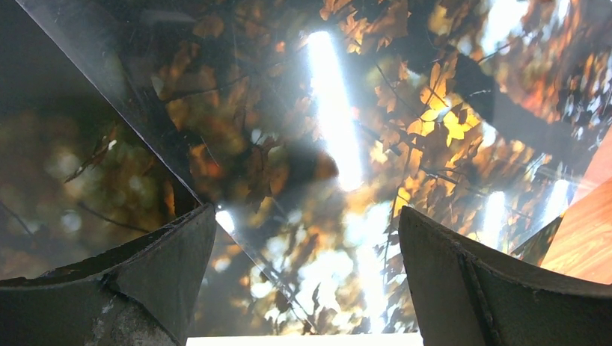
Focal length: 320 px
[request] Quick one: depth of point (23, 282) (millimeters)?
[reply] 64 mm.
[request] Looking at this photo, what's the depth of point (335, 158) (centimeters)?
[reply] 16.8 cm.
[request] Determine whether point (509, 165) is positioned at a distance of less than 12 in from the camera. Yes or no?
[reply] Yes.
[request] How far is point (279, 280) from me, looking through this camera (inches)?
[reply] 7.1 in.
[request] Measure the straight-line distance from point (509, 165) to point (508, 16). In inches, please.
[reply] 3.8 in.
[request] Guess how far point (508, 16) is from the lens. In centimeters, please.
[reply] 17.7 cm.
